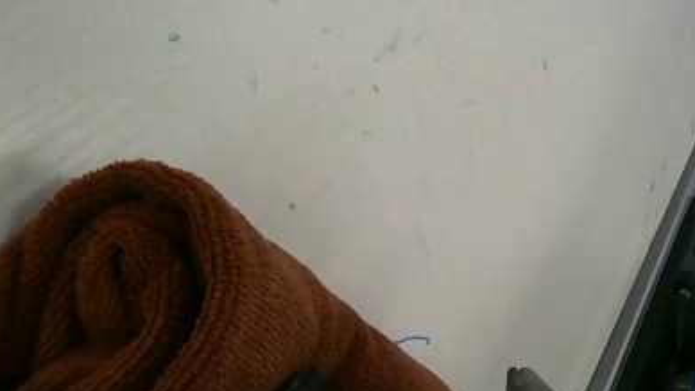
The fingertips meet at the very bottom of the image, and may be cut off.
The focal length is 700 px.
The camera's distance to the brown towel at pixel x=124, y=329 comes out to 11.0 cm.
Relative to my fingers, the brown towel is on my left.
